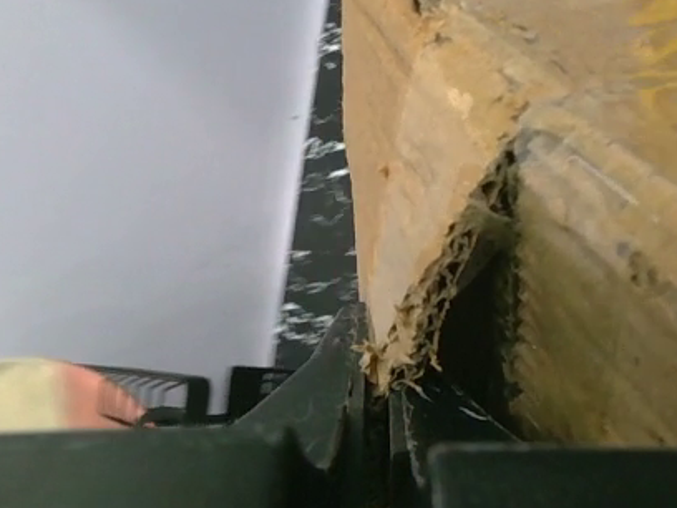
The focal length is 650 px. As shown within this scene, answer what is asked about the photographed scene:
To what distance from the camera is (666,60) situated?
0.250ft

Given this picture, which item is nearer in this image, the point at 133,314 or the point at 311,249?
the point at 133,314

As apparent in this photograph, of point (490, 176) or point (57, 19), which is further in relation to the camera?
point (57, 19)

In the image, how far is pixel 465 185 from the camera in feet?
0.24

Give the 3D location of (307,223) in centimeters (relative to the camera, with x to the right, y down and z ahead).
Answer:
(-3.5, -3.7, 78.8)

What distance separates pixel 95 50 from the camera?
2.290ft

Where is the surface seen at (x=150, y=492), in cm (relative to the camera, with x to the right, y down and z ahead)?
(-0.9, 1.2, 3.3)

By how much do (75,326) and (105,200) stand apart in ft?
0.44

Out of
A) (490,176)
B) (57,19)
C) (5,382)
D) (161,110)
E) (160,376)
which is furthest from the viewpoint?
(161,110)

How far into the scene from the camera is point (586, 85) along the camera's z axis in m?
0.07

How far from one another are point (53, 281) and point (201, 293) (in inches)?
6.32

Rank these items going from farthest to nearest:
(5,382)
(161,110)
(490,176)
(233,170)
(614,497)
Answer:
(233,170)
(161,110)
(5,382)
(490,176)
(614,497)

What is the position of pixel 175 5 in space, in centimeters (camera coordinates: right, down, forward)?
(-18.6, -28.4, 75.2)

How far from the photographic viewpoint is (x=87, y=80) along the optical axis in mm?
693

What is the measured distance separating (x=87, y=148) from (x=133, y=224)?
9.2 cm

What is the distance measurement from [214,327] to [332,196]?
0.21 meters

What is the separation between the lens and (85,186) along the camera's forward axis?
2.270ft

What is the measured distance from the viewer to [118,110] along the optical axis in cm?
71.3

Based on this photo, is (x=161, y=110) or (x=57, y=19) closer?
(x=57, y=19)

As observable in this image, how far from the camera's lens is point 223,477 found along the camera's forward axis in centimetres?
3.4

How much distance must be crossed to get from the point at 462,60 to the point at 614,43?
0.02m

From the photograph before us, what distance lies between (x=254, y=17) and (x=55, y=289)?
40.3 centimetres

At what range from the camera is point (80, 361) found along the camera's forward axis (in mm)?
688
